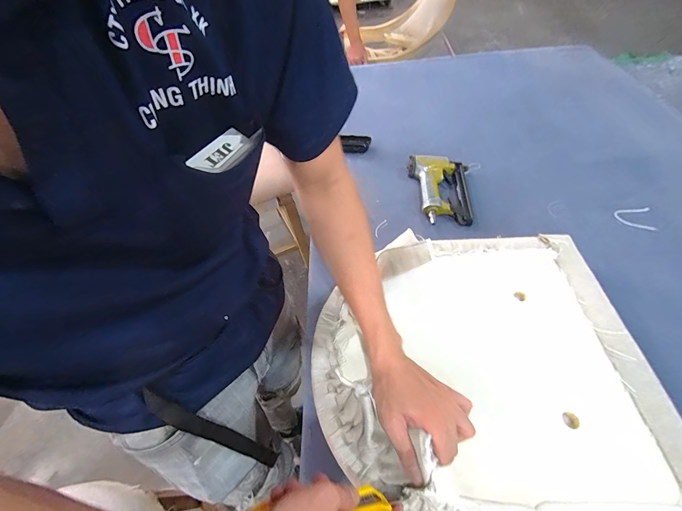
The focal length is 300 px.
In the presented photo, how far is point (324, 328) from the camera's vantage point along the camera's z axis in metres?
0.445

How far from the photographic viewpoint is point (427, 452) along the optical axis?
0.978ft

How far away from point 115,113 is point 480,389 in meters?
0.460

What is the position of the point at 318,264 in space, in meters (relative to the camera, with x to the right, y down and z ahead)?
(-0.044, 0.018, 0.584)

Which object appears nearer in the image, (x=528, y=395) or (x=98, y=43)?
(x=98, y=43)

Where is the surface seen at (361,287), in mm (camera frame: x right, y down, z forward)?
(25, 39, 362)

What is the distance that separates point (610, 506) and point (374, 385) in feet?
0.869

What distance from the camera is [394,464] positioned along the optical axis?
334mm

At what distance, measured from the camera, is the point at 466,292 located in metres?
0.478

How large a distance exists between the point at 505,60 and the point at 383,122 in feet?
1.837

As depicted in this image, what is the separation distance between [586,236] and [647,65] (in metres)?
1.341

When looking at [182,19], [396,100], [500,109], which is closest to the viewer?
[182,19]

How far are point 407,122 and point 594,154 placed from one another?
489 mm

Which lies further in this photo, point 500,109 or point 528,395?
point 500,109

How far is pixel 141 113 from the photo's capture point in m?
0.173

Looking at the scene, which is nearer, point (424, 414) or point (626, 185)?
point (424, 414)

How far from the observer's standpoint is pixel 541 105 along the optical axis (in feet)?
2.788

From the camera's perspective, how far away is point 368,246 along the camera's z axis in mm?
372

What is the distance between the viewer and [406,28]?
5.619 feet

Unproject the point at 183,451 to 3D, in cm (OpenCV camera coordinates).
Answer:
(-20.6, 25.6, 39.3)

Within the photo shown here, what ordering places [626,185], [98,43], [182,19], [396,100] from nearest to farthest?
[98,43] < [182,19] < [626,185] < [396,100]

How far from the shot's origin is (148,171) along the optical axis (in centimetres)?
19.0
